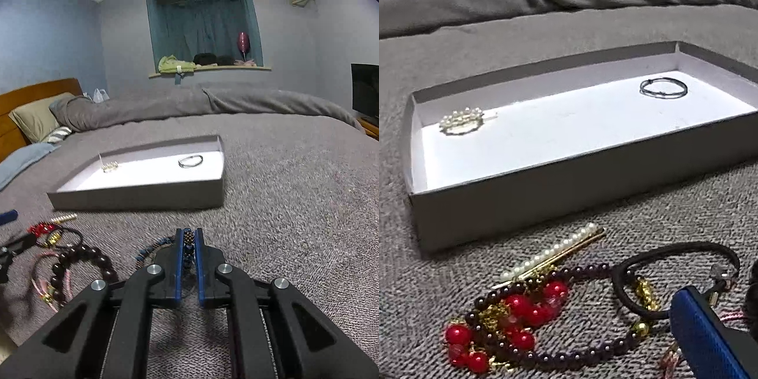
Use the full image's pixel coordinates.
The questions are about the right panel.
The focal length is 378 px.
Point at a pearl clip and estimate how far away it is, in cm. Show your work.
Position in the image: (462, 122)
Endpoints: (439, 129), (484, 115)
Apparent size = sqrt((484 - 439)^2 + (129 - 115)^2) = 47 px
True size ≈ 4.3 cm
Depth = focal length * true size / apparent size = 378 * 4.3 / 47 = 34.6 cm
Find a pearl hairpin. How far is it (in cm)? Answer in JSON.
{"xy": [553, 255], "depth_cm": 17.5}
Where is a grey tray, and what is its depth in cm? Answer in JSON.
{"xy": [584, 188], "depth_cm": 19.3}
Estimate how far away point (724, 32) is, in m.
0.567
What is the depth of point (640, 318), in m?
0.137
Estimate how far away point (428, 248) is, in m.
0.191
